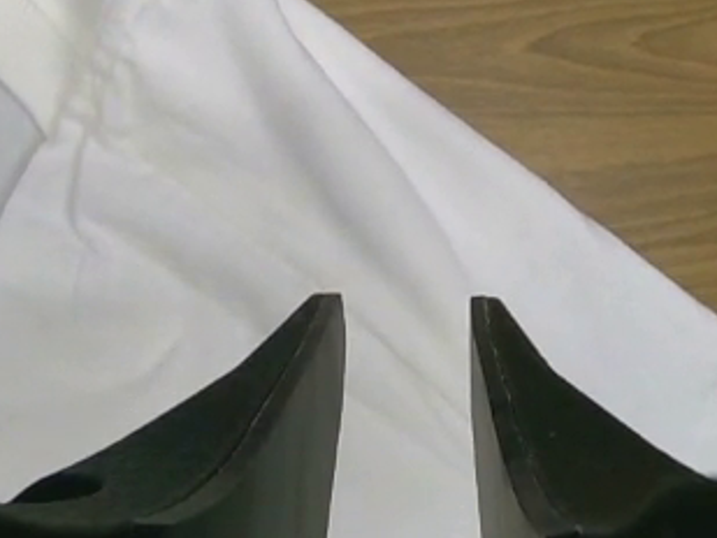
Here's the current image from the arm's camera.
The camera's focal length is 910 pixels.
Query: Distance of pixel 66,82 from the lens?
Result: 257 mm.
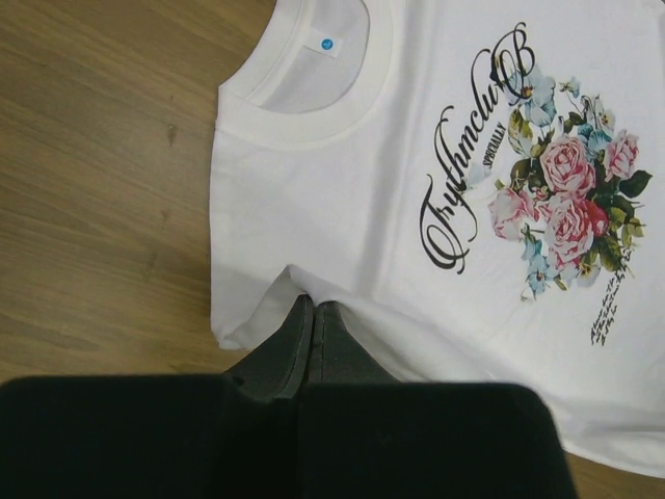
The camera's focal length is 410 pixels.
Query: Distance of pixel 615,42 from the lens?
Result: 407 mm.
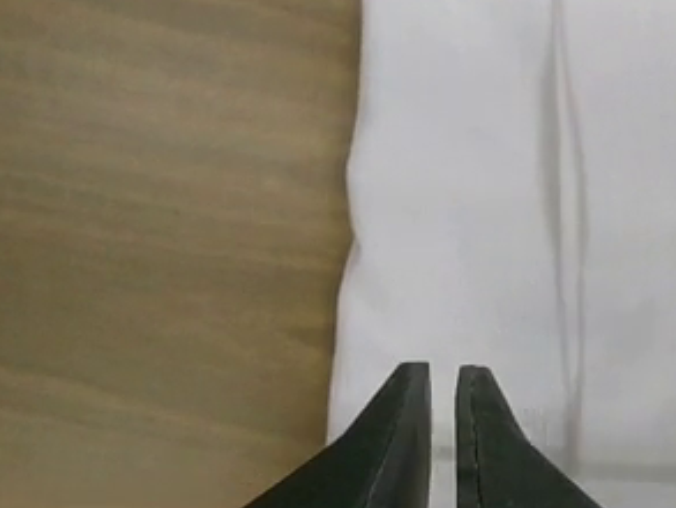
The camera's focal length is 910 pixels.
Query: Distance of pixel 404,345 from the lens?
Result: 231 mm.
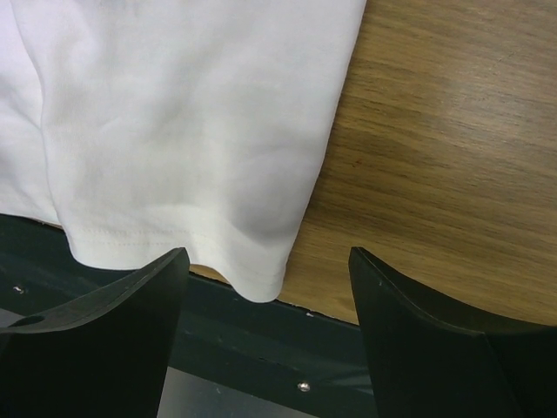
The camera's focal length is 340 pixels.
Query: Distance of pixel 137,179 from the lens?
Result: 167 mm.
